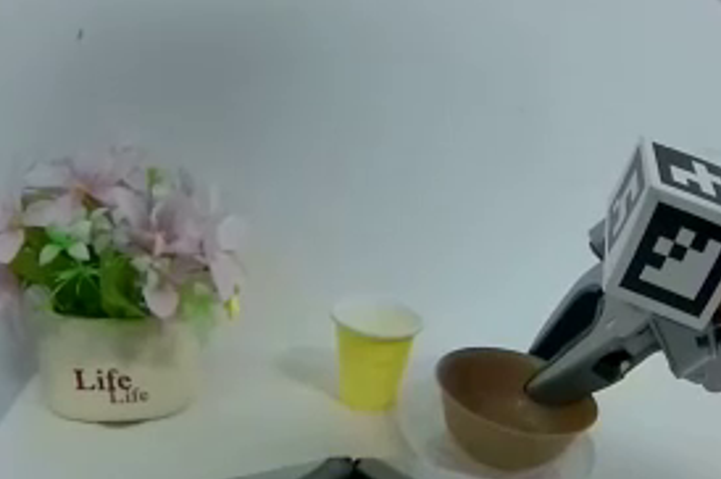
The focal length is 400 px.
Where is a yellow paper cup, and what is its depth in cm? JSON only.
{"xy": [374, 353], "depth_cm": 29.3}
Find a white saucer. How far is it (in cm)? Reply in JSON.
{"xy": [588, 456], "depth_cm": 27.2}
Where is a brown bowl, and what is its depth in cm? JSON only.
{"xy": [503, 401], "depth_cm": 29.5}
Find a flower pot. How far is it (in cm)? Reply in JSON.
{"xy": [111, 311], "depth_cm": 23.4}
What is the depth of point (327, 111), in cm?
35.1
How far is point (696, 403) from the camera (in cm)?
34.4
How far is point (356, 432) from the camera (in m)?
0.289
